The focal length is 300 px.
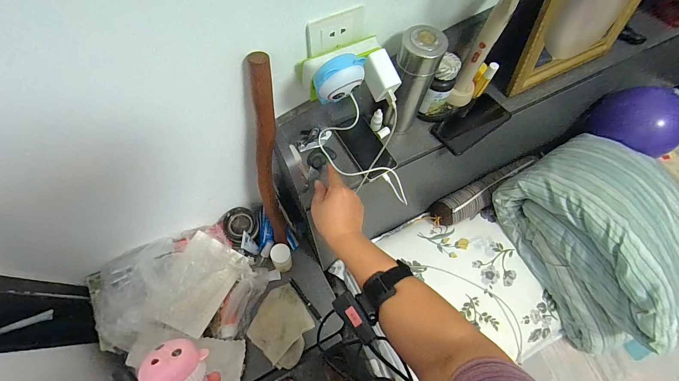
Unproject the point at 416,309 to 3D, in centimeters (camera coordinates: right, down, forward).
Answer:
(9.2, 14.2, 35.4)

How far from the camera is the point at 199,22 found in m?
0.672

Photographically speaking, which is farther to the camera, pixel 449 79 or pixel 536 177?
pixel 536 177

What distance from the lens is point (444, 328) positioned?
1.092ft

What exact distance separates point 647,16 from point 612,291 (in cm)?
86.3

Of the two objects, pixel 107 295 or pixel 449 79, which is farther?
pixel 107 295

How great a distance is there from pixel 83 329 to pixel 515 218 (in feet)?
3.485

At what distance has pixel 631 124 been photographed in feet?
2.821

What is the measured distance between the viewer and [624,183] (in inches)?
26.32

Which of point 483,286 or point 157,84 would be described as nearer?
point 157,84

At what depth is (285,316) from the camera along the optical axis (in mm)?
703

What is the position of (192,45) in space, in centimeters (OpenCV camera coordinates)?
(-33.3, -33.0, 67.5)

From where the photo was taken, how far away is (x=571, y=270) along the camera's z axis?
68.6cm

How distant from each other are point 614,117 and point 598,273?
550 mm

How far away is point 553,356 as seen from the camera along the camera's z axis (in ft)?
2.522

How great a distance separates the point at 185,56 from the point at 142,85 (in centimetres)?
11.7

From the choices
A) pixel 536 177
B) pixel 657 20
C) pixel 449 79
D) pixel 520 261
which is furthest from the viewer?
pixel 657 20

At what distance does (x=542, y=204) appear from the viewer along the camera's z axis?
0.690 metres

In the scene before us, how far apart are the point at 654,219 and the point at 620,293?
6.98 inches

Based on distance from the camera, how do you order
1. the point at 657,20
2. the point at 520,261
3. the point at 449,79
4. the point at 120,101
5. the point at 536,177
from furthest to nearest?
the point at 657,20 > the point at 520,261 > the point at 536,177 > the point at 120,101 > the point at 449,79

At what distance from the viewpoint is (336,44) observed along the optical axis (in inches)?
17.05

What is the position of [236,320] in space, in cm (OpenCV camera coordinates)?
(-23.7, 29.9, 68.2)

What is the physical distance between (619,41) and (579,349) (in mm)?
784
